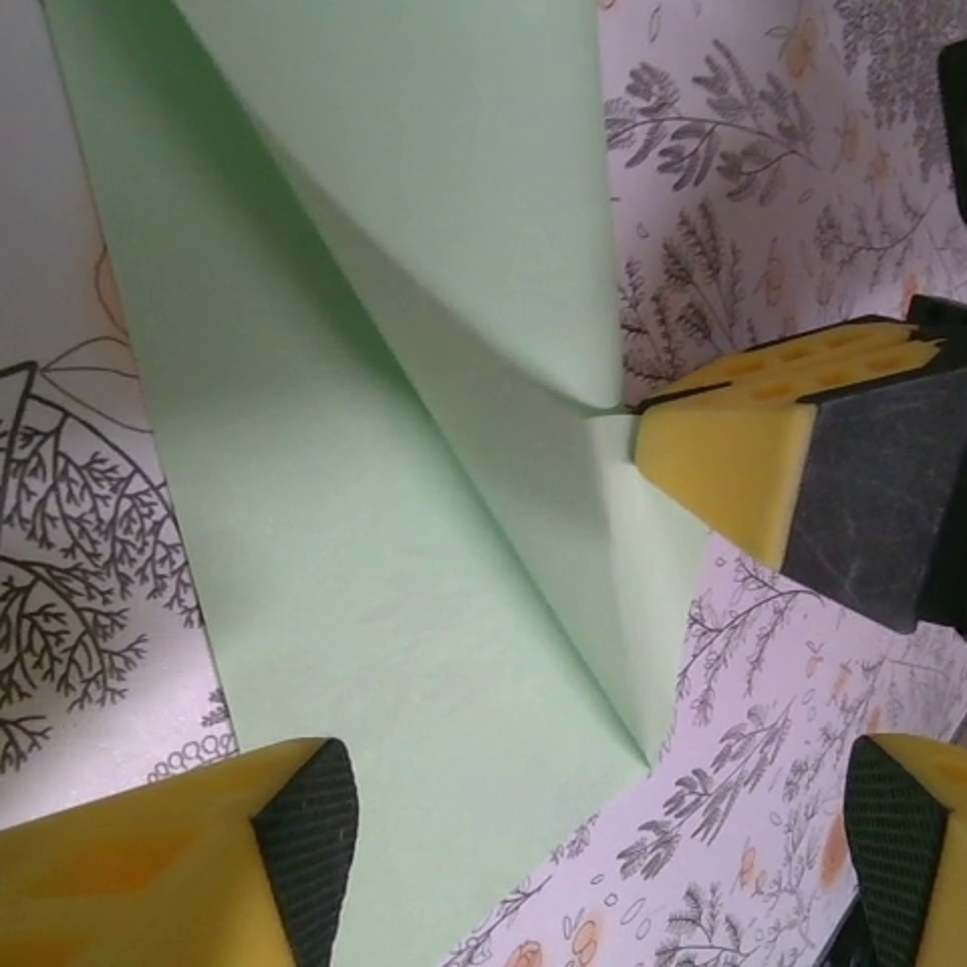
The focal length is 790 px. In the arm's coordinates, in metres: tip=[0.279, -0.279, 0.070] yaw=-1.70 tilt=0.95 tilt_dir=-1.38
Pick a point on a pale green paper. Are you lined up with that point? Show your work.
Pale green paper: pixel (373, 613)
Going straight down, the gripper lands at: (329, 662)
Gap right in the picture ≈ 0.008 m
Gap up in the picture ≈ 0.006 m
Picture right, in the arm's axes = (cos(yaw), sin(yaw)) = (cos(-1.70), sin(-1.70)) = (-0.129, -0.992)
Picture up, in the arm's axes = (-sin(yaw), cos(yaw)) = (0.992, -0.129)
Move = gap right × picture right + gap up × picture up = 0.008 × (-0.129, -0.992) + 0.006 × (0.992, -0.129) = (0.005, -0.009) m
Target = tip + move = (0.279, -0.279) + (0.005, -0.009) = (0.284, -0.288) m
Length of the move = √(0.005² + (-0.009)²) = 0.010 m
Lined up (within 0.02 m)? 0.010 < 0.02, so yes
